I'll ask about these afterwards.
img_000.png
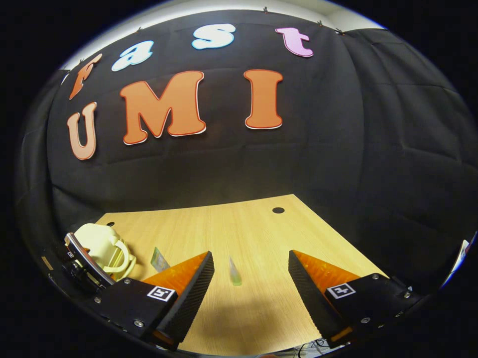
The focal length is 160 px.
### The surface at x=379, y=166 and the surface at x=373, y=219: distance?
The distance is about 25.3 cm.

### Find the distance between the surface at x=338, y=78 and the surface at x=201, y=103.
Around 61.0 cm, point to point.

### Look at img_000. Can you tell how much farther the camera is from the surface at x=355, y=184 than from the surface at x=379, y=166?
About 12.9 cm further away.

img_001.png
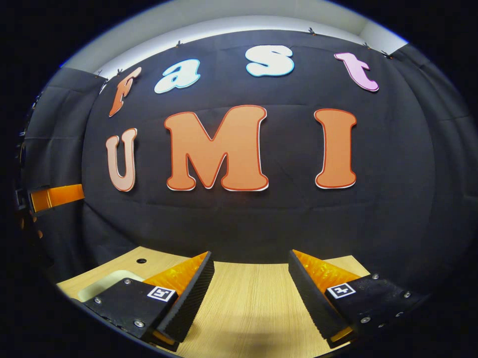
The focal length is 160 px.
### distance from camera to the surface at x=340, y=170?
The depth is 40.9 cm.

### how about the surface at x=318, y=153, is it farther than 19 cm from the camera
yes

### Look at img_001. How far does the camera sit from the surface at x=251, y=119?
The depth is 44.6 cm.

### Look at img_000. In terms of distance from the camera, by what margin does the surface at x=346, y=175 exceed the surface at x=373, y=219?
Something like 12.4 cm.

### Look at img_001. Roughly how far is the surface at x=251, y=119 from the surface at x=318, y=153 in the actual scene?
Around 22.7 cm.

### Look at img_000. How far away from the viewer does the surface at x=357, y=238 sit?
Its depth is about 54.7 cm.

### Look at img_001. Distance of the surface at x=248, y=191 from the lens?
I'd estimate 47.8 cm.

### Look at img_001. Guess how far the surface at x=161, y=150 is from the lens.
Somewhere near 52.6 cm.

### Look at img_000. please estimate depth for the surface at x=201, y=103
The surface at x=201, y=103 sits about 50.8 cm away.

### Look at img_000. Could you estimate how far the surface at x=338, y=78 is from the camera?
46.0 cm or so.

